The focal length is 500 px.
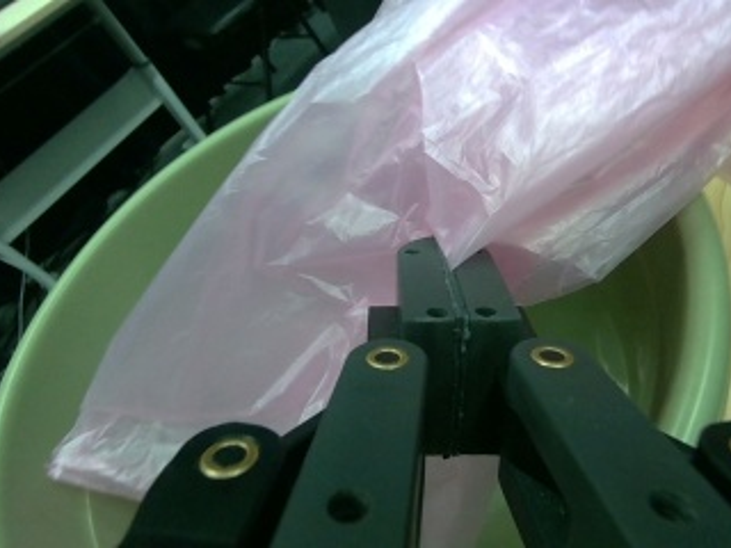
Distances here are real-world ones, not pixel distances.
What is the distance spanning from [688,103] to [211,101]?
90.52 inches

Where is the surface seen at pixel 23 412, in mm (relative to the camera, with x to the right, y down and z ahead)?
(-109, 44, 165)

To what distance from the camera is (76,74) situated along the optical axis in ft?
5.719

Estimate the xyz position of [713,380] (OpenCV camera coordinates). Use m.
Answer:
(0.067, 0.020, 0.090)

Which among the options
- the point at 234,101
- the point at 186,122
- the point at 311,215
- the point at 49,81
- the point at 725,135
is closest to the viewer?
the point at 725,135

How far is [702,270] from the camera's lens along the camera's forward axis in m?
0.101

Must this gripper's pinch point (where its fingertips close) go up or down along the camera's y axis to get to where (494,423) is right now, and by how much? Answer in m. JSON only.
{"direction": "down", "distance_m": 0.024}

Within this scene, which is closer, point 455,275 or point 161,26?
point 455,275

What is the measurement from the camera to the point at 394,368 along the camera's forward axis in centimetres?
7.0

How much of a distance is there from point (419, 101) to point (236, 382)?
0.348ft

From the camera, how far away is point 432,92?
13.2 cm

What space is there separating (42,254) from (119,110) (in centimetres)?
59.4

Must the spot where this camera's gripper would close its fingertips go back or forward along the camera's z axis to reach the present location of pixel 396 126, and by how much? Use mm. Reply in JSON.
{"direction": "forward", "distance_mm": 30}

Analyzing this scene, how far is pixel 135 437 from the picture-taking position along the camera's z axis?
17.0 centimetres

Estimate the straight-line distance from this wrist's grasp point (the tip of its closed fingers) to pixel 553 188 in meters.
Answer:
0.031

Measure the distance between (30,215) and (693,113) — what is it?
1.936 meters

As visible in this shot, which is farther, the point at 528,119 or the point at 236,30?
the point at 236,30

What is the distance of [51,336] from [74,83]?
1916mm

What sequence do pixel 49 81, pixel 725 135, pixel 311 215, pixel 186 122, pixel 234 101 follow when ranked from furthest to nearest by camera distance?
pixel 234 101 → pixel 186 122 → pixel 49 81 → pixel 311 215 → pixel 725 135

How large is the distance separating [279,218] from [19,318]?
6.380 feet

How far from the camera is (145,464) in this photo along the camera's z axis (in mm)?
167

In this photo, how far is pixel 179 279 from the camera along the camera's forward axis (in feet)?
0.554

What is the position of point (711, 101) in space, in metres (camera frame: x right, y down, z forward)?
(0.071, -0.035, 0.096)

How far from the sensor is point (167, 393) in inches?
6.76

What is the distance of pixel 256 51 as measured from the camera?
84.69 inches

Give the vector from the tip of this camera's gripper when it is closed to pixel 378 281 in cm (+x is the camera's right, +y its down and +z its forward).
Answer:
(-1.4, 0.0, 3.7)

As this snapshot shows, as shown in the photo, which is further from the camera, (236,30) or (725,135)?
(236,30)
